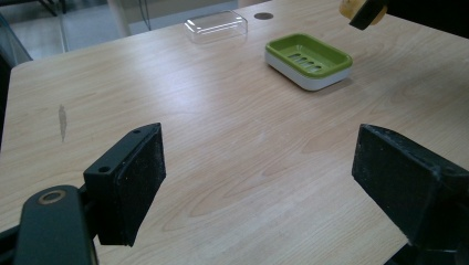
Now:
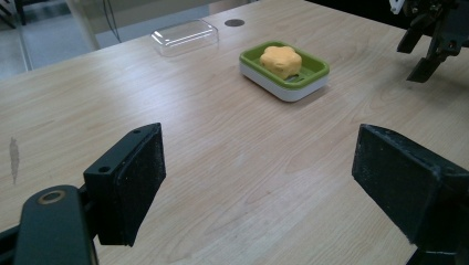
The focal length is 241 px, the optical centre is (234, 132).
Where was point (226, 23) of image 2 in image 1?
[255, 16]
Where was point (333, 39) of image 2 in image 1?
[360, 35]
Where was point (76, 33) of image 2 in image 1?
[110, 23]
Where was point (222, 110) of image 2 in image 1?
[247, 94]
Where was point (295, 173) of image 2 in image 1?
[312, 154]
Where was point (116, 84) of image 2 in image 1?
[150, 65]
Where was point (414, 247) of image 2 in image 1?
hidden
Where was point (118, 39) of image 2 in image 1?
[149, 28]
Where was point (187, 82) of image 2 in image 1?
[215, 67]
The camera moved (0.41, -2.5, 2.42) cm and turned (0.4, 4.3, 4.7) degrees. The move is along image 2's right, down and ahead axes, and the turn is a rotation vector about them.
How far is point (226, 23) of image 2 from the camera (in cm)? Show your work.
Match in image 1: (255, 16)
Lens distortion: small
Without the rotation = (255, 16) rotated by (-0.4, -4.3, -4.7) degrees = (227, 18)
Shift in y = 18 − 23 = -5 px, too small to triangulate
Depth by eye ≈ 58.9 cm
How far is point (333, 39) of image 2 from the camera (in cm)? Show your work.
Match in image 1: (360, 35)
Lens distortion: small
Without the rotation = (360, 35) rotated by (-0.4, -4.3, -4.7) degrees = (330, 31)
Shift in y = 31 − 39 = -8 px, too small to triangulate
Depth by eye ≈ 49.6 cm
